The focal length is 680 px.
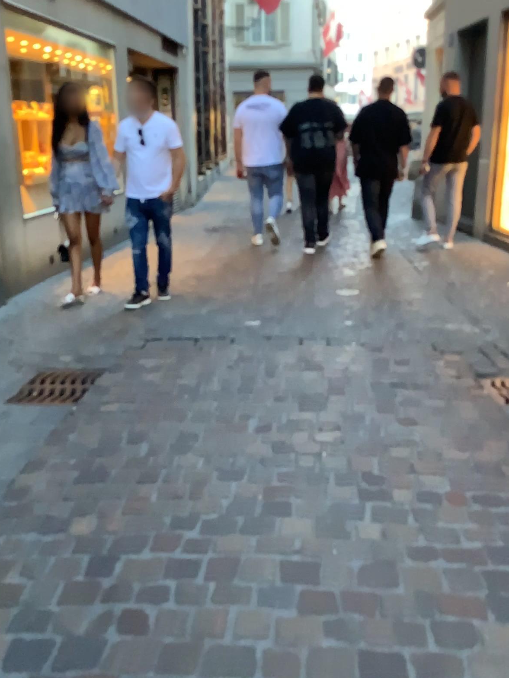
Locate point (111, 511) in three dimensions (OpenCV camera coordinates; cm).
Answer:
(-49, 59, 234)

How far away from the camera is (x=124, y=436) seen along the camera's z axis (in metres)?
2.93

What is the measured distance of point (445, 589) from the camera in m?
1.90

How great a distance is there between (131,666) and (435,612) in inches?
31.1

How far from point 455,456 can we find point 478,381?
937mm

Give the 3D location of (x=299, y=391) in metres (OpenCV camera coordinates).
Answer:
(0.22, 0.26, 3.37)

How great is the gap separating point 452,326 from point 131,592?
318cm

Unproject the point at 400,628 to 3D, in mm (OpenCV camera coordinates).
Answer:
(370, 734, 1754)

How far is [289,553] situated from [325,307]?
3.04 m

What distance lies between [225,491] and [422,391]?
137 centimetres

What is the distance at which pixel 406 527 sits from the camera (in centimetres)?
220

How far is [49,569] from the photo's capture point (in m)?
2.04

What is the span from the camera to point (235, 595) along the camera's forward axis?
1881 millimetres

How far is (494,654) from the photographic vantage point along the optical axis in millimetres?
1669

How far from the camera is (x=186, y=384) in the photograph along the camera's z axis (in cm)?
350

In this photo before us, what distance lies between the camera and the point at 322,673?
1.61 metres

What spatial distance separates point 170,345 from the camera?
4127 millimetres
